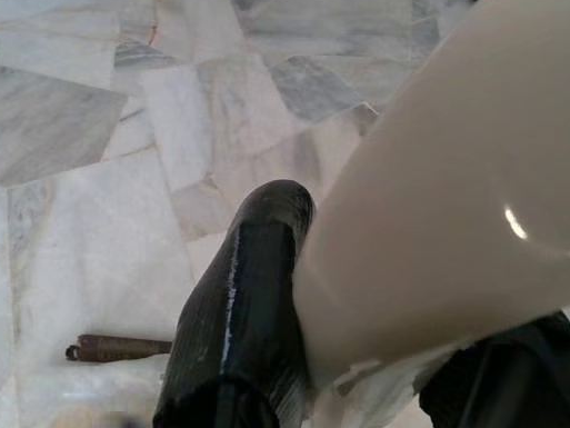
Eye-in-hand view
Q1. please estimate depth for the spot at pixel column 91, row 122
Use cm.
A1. Estimated at 95.3 cm.

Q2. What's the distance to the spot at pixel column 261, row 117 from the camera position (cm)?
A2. It's 99.4 cm away.

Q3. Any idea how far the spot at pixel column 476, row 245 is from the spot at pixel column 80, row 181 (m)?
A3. It's about 0.927 m.

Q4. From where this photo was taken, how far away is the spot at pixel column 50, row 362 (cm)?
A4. Depth: 71.4 cm.

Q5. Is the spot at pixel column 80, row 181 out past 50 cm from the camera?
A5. Yes.

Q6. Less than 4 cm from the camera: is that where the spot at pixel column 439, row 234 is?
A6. No.

